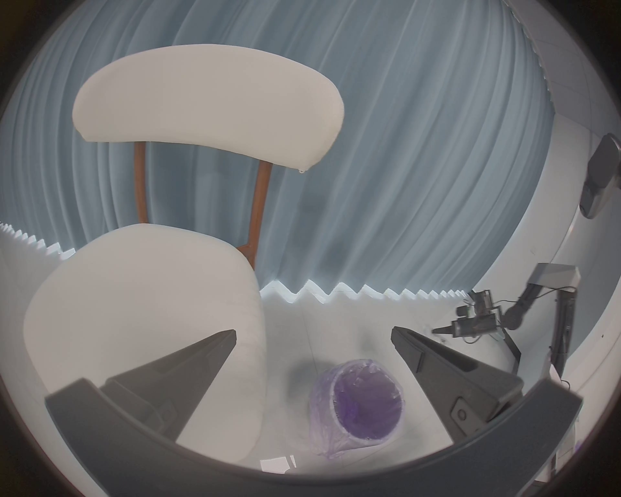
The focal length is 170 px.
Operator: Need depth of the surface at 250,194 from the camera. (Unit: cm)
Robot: 57.4
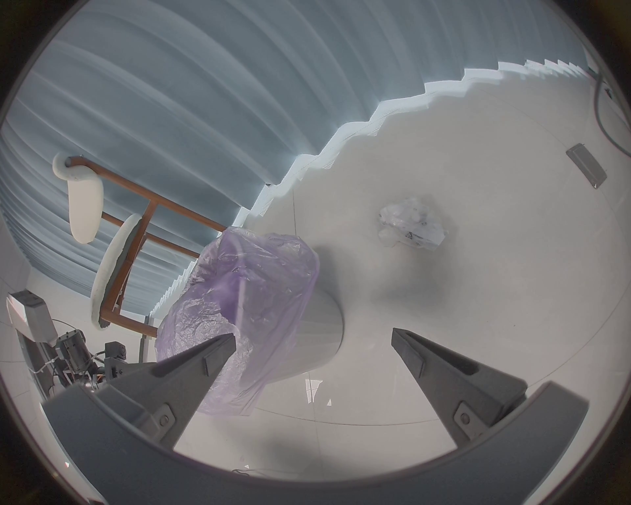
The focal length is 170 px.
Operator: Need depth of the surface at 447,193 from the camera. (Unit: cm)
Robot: 28.5
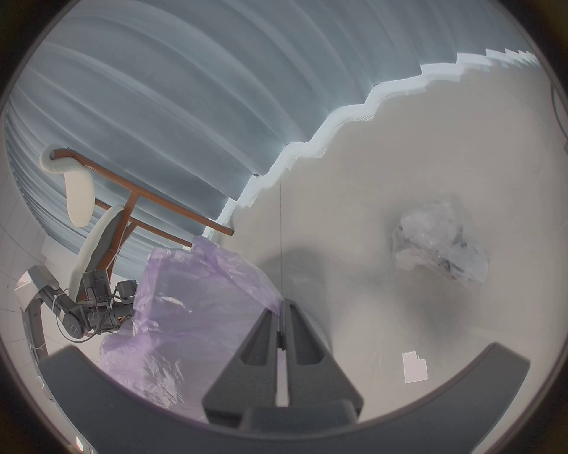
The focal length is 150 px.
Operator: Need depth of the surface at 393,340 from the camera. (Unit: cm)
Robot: 14.4
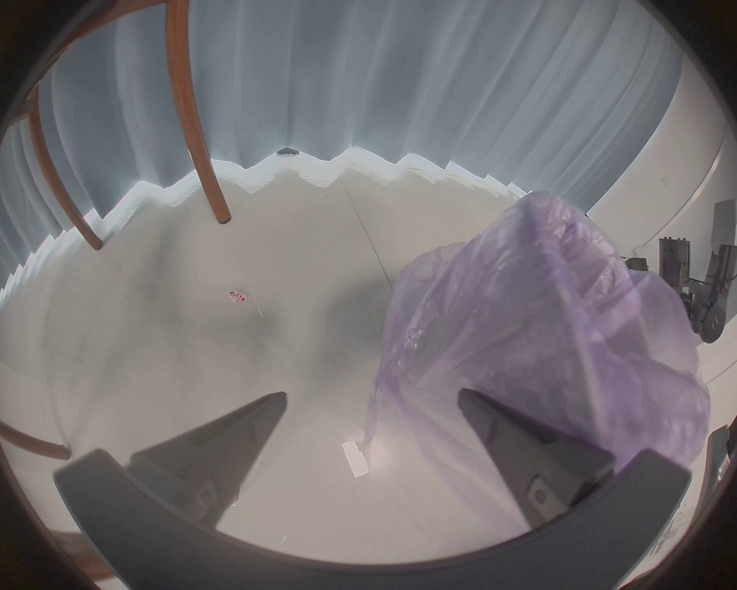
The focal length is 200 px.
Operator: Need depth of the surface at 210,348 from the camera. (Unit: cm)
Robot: 21.9
